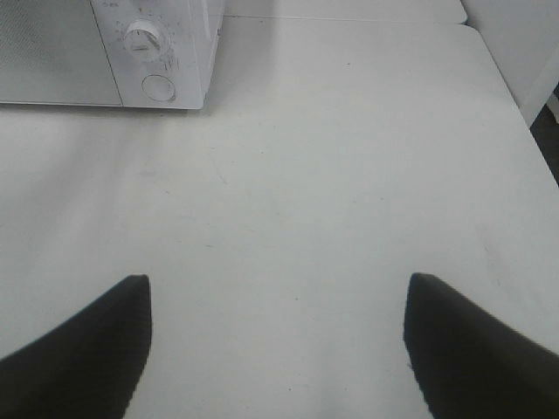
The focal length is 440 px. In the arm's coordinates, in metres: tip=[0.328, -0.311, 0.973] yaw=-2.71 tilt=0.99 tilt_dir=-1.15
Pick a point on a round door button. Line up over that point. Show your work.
Round door button: at (157, 86)
Going straight down, the gripper lands: below the picture
Error right in the picture ≈ -0.124 m
Error up in the picture ≈ 0.340 m
Picture right, in the arm's axes = (cos(yaw), sin(yaw)) = (cos(-2.71), sin(-2.71)) = (-0.908, -0.418)
Picture up, in the arm's axes = (-sin(yaw), cos(yaw)) = (0.418, -0.908)
Move = error right · picture right + error up · picture up = -0.124 · (-0.908, -0.418) + 0.340 · (0.418, -0.908) = (0.255, -0.257) m
New position = tip + move = (0.328, -0.311) + (0.255, -0.257) = (0.583, -0.568) m
Length of the move = √(0.255² + (-0.257)²) = 0.362 m
Lined up already (within 0.02 m)? 0.362 ≥ 0.02, so no
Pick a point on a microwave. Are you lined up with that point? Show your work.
Microwave: at (165, 34)
Going straight down, the gripper lands: below the picture
Error right in the picture ≈ -0.104 m
Error up in the picture ≈ 0.342 m
Picture right, in the arm's axes = (cos(yaw), sin(yaw)) = (cos(-2.71), sin(-2.71)) = (-0.908, -0.418)
Picture up, in the arm's axes = (-sin(yaw), cos(yaw)) = (0.418, -0.908)
Move = error right · picture right + error up · picture up = -0.104 · (-0.908, -0.418) + 0.342 · (0.418, -0.908) = (0.237, -0.267) m
New position = tip + move = (0.328, -0.311) + (0.237, -0.267) = (0.565, -0.578) m
Length of the move = √(0.237² + (-0.267)²) = 0.357 m
Lined up (within 0.02 m)? 0.357 ≥ 0.02, so no
